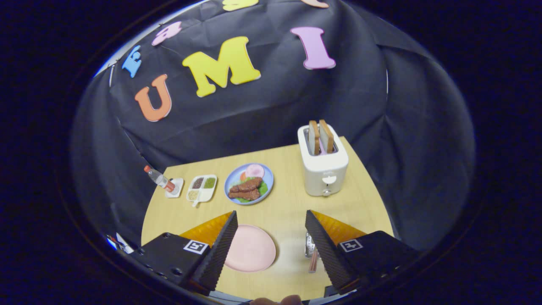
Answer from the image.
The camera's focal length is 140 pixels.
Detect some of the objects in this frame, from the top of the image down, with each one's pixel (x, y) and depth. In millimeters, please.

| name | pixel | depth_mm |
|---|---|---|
| yellow letter | [203, 85] | 518 |
| bread slice | [313, 134] | 365 |
| bread slice | [326, 137] | 356 |
| white toaster | [324, 173] | 316 |
| blue plate | [233, 178] | 533 |
| brown meat | [251, 184] | 466 |
| brown meat | [253, 194] | 435 |
| white divided sauce dish | [196, 194] | 493 |

